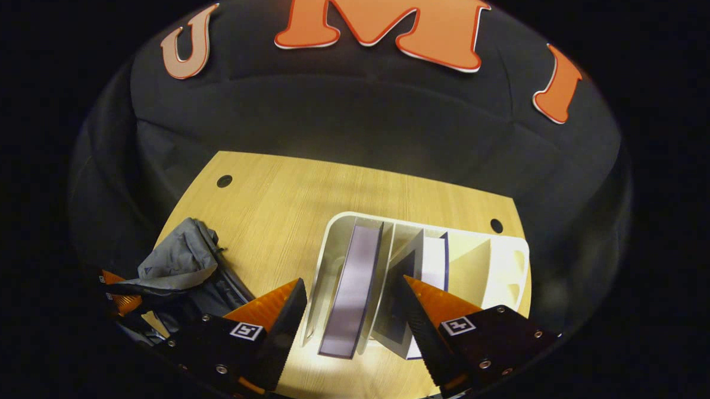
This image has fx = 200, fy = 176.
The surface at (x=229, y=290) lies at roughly 29.1 centimeters from the camera.
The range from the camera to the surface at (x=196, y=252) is 31.0 centimeters.
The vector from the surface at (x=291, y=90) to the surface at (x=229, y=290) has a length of 50.4 centimeters.
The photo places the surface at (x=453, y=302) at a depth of 9.3 centimeters.
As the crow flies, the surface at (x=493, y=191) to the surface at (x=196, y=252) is 89.3 centimeters.
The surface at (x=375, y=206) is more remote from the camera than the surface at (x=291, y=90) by 15.2 centimeters.
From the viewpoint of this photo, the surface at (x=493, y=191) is 53.6 centimeters away.
